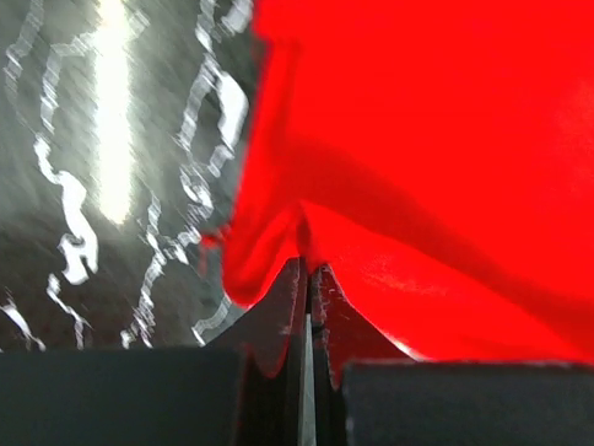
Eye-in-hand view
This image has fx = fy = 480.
As far as I can tell, the red cloth @ (475, 95) is 7 in from the camera.
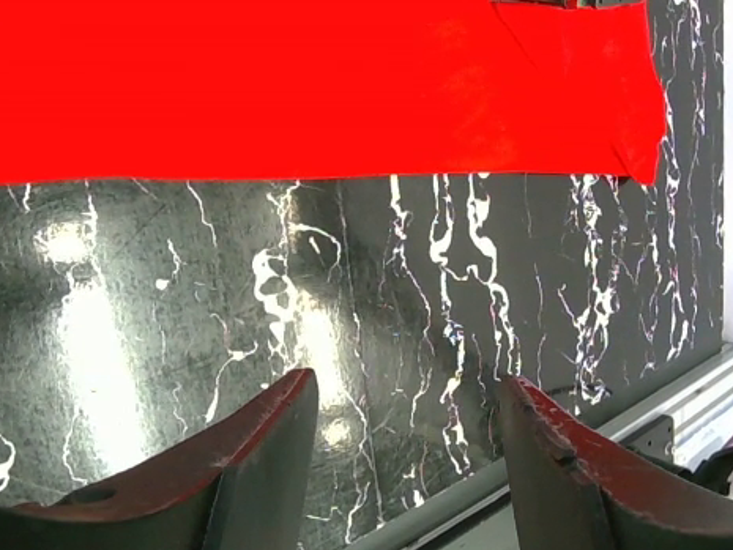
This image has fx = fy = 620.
As far as I can tell, the shirt @ (224, 48) is 13 in from the camera.
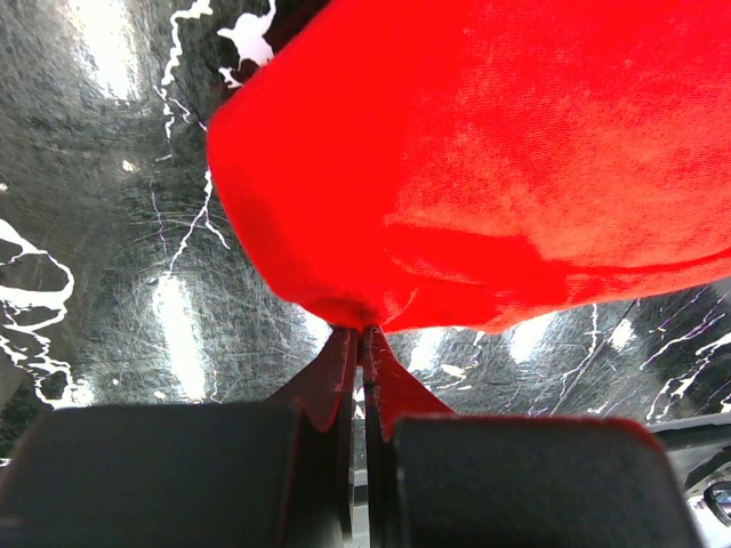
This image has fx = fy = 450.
As far as I can tell, the red cloth @ (491, 148) is 4 in from the camera.
